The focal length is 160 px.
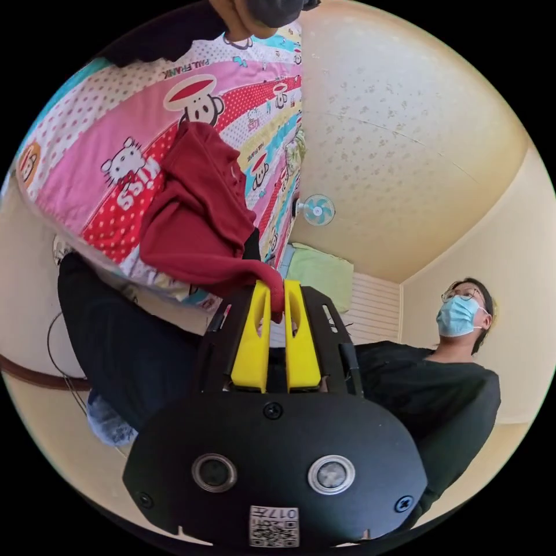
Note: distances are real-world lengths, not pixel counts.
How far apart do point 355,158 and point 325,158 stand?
0.984 feet

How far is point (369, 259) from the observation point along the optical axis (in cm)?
265.0

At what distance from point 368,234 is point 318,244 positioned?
878 mm

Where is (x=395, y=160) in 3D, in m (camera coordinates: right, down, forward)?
(1.131, -1.199, 1.065)

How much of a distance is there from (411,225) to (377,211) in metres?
0.544

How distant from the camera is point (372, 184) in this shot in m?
1.424

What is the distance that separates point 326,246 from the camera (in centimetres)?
270.8

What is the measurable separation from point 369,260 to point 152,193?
3.104 m

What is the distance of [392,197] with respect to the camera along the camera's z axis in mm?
1459

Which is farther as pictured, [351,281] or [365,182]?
[351,281]

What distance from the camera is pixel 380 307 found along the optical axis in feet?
9.555

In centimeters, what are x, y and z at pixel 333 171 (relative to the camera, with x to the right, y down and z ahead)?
(57.3, -119.2, 145.2)

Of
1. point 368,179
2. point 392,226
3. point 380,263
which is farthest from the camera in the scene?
point 380,263

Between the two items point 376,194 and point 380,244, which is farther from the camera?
point 380,244

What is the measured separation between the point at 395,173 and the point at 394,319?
2774mm

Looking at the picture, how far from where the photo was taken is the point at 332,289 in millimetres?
2640

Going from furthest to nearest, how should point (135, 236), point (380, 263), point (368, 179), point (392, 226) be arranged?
point (380, 263), point (392, 226), point (368, 179), point (135, 236)

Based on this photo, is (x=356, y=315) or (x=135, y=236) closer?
(x=135, y=236)

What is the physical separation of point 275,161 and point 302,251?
6.449 feet

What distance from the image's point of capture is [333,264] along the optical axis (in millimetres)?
2788

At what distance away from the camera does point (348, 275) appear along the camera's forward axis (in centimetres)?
279.1

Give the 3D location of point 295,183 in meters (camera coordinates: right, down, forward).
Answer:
(0.168, -1.054, 1.532)

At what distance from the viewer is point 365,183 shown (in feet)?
4.750
